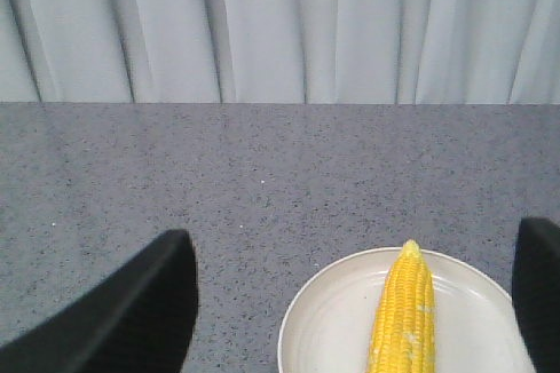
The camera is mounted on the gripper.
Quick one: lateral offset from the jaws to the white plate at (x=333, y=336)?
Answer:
left by 1.1 cm
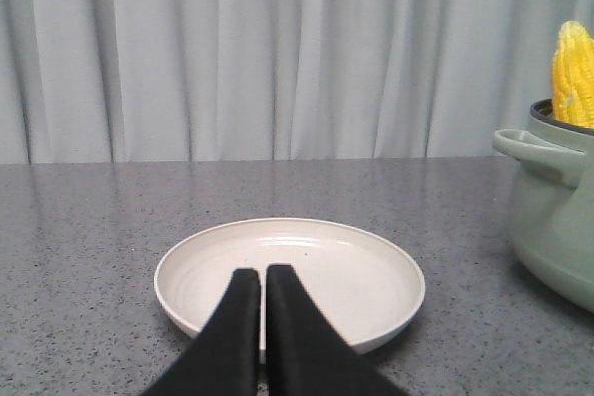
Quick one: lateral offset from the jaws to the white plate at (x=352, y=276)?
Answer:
right by 7.8 cm
